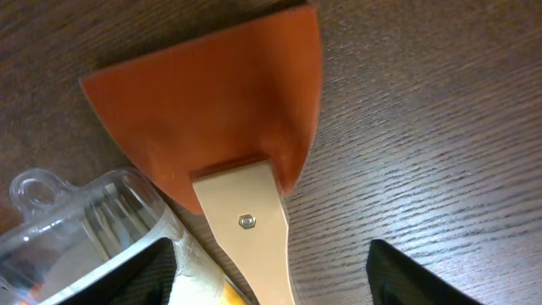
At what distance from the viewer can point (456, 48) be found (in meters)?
0.11

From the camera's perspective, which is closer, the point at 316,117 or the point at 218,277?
the point at 316,117

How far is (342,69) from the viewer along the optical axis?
0.378 ft

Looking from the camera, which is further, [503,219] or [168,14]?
[503,219]

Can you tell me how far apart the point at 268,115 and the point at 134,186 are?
0.237 ft

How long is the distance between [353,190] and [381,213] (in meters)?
0.02

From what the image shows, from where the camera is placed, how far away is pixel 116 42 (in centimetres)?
11.4

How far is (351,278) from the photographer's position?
5.89 inches

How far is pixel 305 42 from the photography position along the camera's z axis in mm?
108

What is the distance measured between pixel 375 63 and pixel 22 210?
0.19m

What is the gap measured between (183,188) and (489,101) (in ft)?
0.46

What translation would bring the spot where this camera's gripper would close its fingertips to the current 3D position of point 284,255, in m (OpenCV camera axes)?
(0.007, 0.013, 0.031)

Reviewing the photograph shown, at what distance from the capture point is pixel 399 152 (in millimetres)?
126

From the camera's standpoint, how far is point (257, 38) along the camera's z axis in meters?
0.11

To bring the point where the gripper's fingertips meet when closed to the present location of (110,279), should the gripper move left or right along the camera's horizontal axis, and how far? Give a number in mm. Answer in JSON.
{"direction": "left", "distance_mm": 37}

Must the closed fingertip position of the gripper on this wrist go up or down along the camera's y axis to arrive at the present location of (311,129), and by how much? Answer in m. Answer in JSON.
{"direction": "up", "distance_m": 0.044}

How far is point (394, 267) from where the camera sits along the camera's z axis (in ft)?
0.24

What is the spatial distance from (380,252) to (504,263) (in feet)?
0.37

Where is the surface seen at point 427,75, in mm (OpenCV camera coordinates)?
(67, -32, 115)

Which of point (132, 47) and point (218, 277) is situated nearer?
point (132, 47)

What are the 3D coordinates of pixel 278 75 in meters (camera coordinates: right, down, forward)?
(0.004, -0.030, 0.110)

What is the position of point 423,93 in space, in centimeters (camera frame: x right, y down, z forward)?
(6.7, -2.5, 11.8)

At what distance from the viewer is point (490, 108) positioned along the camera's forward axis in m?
0.12

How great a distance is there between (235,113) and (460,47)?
9.6 cm

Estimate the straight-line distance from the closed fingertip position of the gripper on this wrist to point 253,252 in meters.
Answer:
0.03
